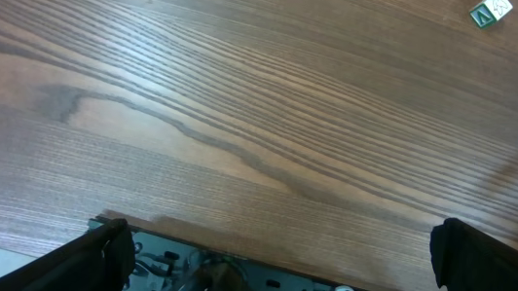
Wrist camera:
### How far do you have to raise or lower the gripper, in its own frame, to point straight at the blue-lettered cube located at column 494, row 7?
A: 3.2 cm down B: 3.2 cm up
B

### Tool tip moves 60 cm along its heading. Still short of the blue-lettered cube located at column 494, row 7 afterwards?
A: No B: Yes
A

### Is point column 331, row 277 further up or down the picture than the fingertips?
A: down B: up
A

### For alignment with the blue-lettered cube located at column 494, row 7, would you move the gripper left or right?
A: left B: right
B

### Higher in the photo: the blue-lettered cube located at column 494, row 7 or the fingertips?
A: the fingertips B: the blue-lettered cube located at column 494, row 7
B

